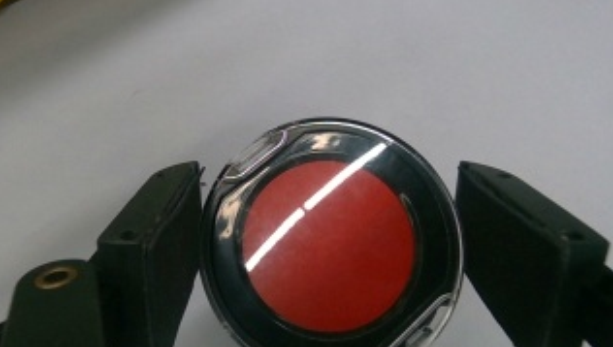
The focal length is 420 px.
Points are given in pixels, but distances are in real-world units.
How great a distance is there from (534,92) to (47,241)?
22.0 cm

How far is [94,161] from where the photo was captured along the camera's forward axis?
6.64 inches

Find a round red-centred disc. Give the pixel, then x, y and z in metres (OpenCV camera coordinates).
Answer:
[330,249], at (0.005, 0.015, 0.085)

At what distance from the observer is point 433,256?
0.280ft

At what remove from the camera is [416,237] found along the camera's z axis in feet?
0.284

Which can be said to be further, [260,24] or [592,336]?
[260,24]

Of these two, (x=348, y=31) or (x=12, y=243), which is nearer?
(x=12, y=243)

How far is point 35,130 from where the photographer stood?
17.3cm

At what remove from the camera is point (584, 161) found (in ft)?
0.614

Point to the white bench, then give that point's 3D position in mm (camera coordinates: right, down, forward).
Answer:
(474, 51), at (82, -60, 211)

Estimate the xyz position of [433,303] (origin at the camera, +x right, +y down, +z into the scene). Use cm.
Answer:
(2.4, 2.5, 8.3)

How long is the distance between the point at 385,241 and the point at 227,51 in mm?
145

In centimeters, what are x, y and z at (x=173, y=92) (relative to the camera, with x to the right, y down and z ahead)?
(-6.0, -3.7, 18.7)

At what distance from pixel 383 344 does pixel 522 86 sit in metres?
0.168

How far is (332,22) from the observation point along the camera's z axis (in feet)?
0.699

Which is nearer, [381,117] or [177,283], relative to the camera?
[177,283]

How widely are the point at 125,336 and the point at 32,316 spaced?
0.052 feet

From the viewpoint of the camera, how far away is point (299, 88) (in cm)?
19.3

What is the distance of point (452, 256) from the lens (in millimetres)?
85
